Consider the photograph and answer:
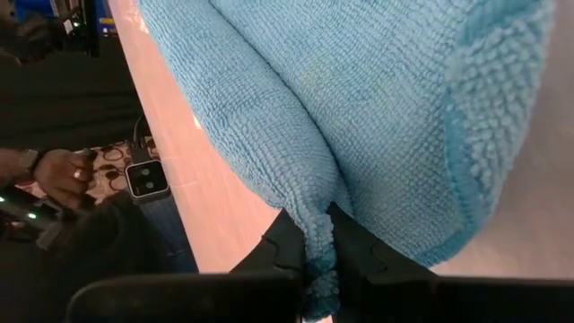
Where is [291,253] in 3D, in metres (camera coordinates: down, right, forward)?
(0.021, 0.001, 0.066)

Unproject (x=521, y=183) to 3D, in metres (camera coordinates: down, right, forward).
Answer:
(0.006, 0.066, 0.081)

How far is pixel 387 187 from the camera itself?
0.104 metres

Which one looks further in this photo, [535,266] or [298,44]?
[298,44]

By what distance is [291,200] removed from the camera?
0.095 meters

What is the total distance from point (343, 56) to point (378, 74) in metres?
0.017

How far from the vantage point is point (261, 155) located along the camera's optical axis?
0.345 feet

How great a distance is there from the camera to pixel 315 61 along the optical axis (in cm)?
12.2

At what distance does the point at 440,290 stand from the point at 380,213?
2.92 inches

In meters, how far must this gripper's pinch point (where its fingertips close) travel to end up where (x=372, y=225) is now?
0.023

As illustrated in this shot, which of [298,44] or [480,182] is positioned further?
[298,44]

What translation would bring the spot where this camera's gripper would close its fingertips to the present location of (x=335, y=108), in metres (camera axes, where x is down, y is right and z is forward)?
(-0.040, 0.009, 0.007)

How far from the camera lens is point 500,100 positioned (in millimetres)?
76

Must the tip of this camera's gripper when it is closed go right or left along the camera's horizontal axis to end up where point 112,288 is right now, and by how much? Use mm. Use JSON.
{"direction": "left", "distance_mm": 32}

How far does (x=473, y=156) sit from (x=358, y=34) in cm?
5.8

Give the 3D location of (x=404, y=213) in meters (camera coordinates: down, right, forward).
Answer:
(0.018, 0.042, 0.103)

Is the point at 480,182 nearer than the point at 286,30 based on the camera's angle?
Yes

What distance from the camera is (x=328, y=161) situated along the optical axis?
0.109 meters

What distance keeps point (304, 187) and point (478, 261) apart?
6.5cm

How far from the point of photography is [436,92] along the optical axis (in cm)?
8.8

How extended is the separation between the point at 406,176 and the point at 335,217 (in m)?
0.031

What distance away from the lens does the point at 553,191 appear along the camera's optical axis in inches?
3.02

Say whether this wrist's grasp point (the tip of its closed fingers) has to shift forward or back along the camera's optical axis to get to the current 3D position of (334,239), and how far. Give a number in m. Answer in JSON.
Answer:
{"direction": "back", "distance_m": 0.030}

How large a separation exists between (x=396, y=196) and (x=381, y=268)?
0.158ft

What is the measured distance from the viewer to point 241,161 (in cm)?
10.8
